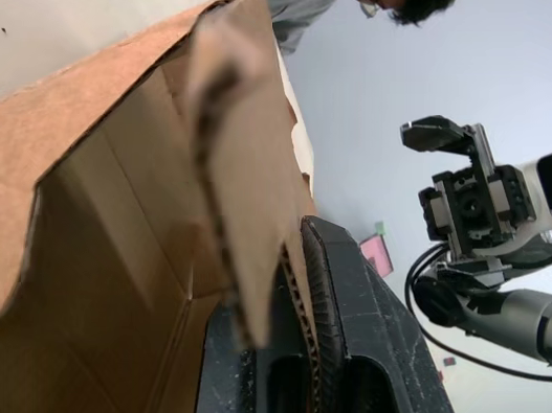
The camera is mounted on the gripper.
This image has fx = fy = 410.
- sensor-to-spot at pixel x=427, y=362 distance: 2.5 inches
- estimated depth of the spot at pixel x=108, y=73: 2.3 inches
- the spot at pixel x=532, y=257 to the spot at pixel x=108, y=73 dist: 13.3 inches
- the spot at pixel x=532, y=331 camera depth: 14.8 inches
